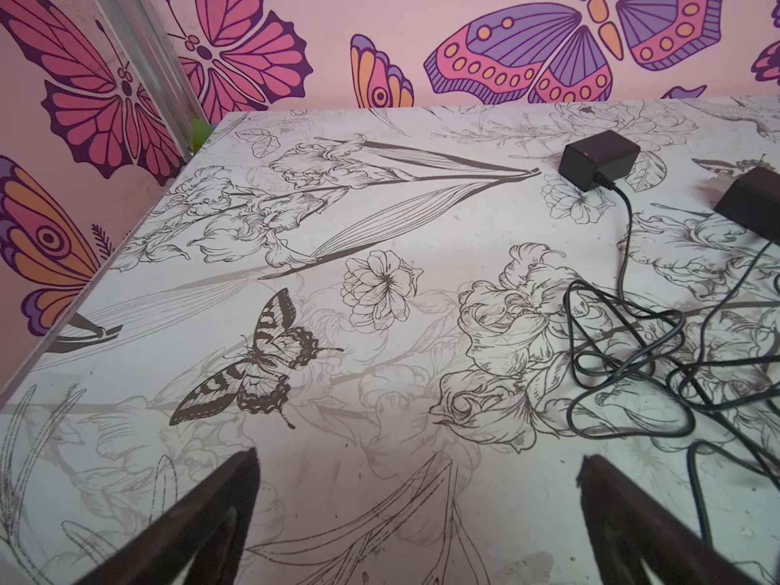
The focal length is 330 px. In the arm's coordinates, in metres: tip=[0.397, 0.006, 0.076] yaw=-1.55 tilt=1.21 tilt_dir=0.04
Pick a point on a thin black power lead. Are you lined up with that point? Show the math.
Thin black power lead: pixel (618, 368)
Going straight down, the gripper lands at: (419, 521)
Error right in the image: about 0.108 m
Error up in the image: about 0.062 m
Image right, in the arm's axes = (cos(yaw), sin(yaw)) = (cos(-1.55), sin(-1.55)) = (0.021, -1.000)
Image up, in the arm's axes = (-sin(yaw), cos(yaw)) = (1.000, 0.021)
Move = error right * image right + error up * image up = 0.108 * (0.021, -1.000) + 0.062 * (1.000, 0.021) = (0.064, -0.107) m
New position = tip + move = (0.397, 0.006) + (0.064, -0.107) = (0.461, -0.101) m
Distance to move = sqrt(0.064^2 + (-0.107)^2) = 0.125 m
Lined up (within 0.02 m)? 0.125 >= 0.02, so no
